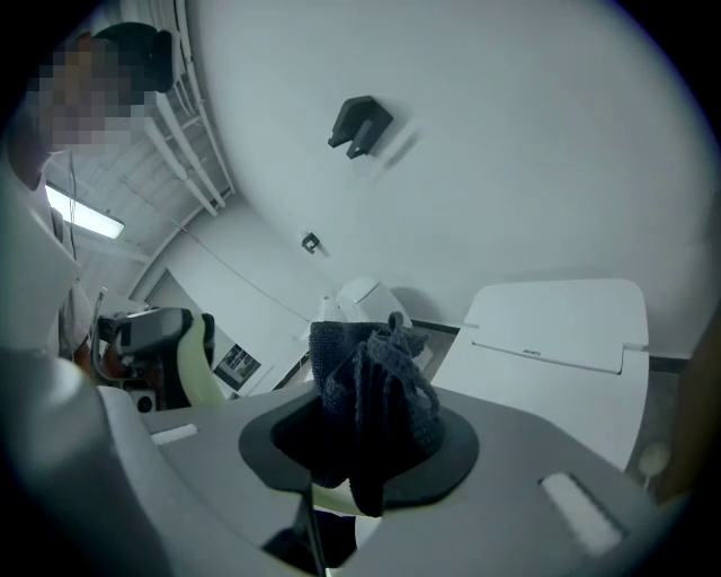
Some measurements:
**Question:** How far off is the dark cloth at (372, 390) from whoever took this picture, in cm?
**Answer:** 7.3

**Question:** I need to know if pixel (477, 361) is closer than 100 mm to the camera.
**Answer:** no

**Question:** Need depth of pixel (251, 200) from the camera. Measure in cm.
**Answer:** 189.8

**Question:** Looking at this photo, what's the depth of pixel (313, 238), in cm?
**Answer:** 141.7

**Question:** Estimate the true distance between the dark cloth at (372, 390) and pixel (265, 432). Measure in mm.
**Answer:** 49

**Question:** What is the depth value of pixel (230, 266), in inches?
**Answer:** 84.8

